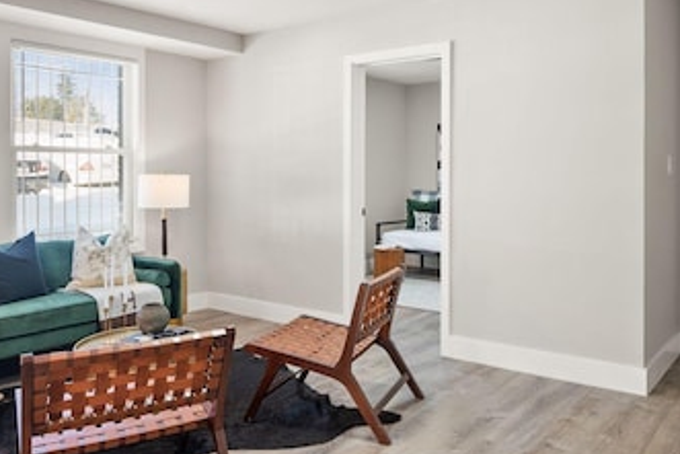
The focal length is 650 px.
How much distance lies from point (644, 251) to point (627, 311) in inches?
13.8

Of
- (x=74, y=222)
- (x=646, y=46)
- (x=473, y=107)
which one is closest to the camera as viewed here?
(x=646, y=46)

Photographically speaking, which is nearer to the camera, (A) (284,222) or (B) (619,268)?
(B) (619,268)

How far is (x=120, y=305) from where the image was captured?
4343mm

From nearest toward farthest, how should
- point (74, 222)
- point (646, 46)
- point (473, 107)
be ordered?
point (646, 46), point (473, 107), point (74, 222)

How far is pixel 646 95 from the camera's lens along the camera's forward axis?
3473 millimetres

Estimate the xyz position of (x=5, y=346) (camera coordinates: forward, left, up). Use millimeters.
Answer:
(3887, 1905, -665)

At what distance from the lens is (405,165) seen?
9000 mm

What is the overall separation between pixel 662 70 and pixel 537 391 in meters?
2.05

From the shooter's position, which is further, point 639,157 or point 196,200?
point 196,200

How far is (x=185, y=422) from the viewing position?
228cm

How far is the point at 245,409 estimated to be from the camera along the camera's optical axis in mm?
3503

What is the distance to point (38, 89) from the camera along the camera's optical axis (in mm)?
4816

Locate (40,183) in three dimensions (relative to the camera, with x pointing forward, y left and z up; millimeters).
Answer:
(4877, 2198, 333)

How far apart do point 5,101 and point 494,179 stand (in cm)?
339

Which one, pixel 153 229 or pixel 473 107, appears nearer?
pixel 473 107

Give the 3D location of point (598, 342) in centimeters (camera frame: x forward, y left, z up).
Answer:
(375, -150, -66)

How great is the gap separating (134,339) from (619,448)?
2.32 m

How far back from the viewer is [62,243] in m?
4.72

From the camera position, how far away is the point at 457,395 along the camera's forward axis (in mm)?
3674

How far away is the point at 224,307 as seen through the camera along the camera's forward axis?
5913mm

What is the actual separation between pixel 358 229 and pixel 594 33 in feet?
7.40

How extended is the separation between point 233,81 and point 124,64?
0.90 m
